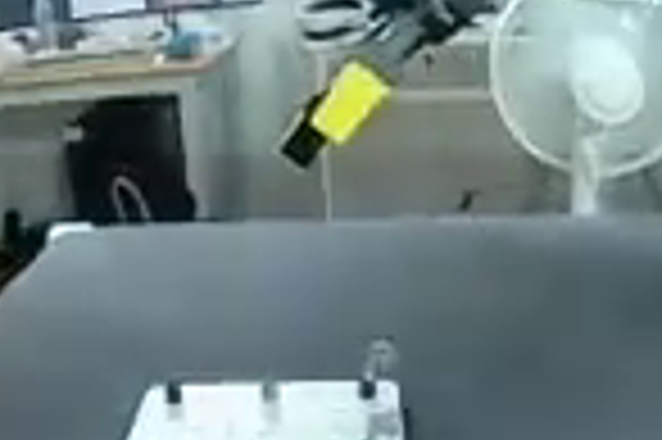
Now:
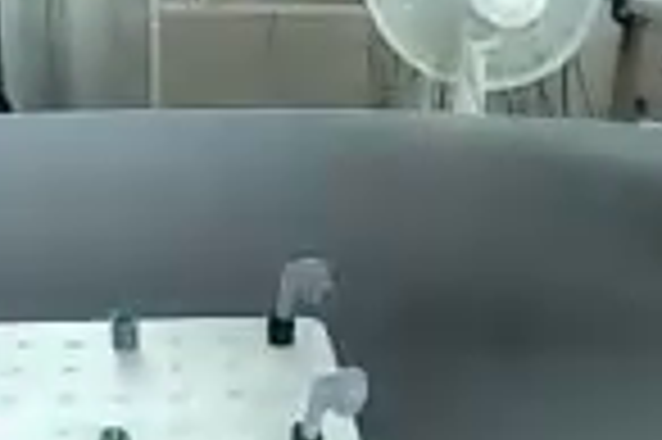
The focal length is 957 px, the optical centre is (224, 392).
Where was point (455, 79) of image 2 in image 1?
[572, 167]
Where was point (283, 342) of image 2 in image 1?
[369, 398]
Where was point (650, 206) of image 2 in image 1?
out of view
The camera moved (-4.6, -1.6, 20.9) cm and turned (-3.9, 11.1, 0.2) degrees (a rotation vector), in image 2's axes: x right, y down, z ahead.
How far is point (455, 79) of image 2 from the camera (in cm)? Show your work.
Same point in image 1: (572, 167)
Lens distortion: too large to triangulate
Estimated depth ≈ 118.5 cm
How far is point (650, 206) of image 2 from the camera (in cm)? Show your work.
Same point in image 1: out of view, so can't triangulate
Estimated depth ≈ 54.0 cm
